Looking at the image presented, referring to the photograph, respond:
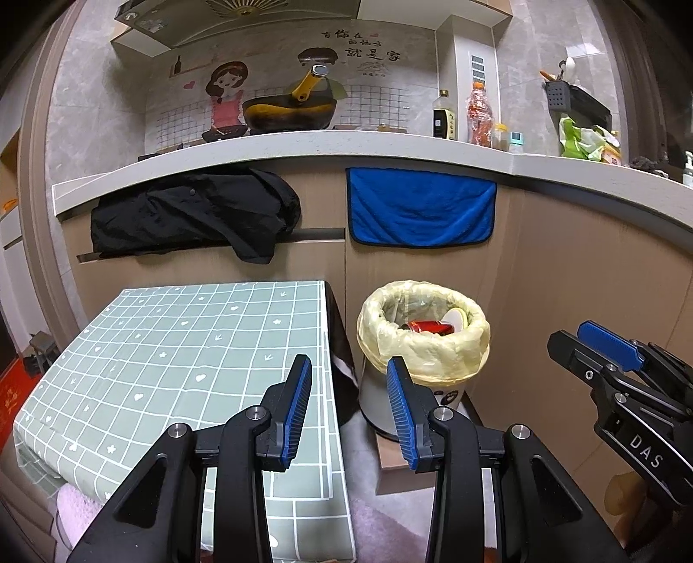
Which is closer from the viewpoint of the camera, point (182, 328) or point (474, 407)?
point (182, 328)

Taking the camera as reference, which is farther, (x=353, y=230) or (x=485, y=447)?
(x=353, y=230)

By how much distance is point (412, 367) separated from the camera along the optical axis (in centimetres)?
41.3

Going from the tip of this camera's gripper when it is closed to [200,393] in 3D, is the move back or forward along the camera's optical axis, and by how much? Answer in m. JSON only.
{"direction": "forward", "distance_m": 0.166}

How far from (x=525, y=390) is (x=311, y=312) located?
537mm

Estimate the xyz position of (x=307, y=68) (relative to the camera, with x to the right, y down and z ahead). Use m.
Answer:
(-0.169, -0.933, 0.809)

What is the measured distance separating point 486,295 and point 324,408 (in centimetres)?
57.6

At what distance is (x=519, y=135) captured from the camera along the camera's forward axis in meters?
0.612

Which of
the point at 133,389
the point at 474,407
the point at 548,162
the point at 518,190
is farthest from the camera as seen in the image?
the point at 474,407

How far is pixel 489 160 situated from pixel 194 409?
0.719 m

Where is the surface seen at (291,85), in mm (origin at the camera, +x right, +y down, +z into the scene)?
(-232, -859, 839)

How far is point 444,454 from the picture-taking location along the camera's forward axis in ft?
0.204

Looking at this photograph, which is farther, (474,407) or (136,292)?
(474,407)

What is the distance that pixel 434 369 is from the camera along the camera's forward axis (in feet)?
1.339

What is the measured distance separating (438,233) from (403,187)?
0.135m

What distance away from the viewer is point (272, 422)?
0.074 meters

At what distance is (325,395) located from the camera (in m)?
0.311

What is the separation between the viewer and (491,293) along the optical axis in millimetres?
671

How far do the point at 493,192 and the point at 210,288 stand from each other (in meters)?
0.714

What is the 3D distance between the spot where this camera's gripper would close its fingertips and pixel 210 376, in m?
0.287

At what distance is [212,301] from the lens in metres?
0.520

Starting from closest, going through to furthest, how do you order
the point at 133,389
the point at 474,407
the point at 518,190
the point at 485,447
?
the point at 485,447 < the point at 133,389 < the point at 518,190 < the point at 474,407

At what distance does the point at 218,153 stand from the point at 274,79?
70.6 centimetres

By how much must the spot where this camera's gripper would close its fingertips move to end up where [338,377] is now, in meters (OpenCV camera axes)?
(-0.024, 0.185, 0.537)

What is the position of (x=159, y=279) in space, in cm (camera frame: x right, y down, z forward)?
(-50.3, -3.6, 58.1)

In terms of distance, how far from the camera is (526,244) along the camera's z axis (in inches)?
20.28

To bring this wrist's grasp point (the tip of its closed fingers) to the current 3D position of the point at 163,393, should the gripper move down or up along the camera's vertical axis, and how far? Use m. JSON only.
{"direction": "down", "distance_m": 0.105}
